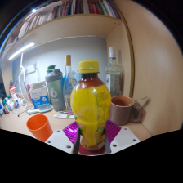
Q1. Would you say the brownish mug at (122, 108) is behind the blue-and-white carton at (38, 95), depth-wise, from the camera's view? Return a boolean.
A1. false

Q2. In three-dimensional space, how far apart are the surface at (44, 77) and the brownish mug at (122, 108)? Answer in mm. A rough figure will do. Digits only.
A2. 654

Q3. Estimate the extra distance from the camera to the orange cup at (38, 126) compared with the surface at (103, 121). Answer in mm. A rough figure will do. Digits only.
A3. 75

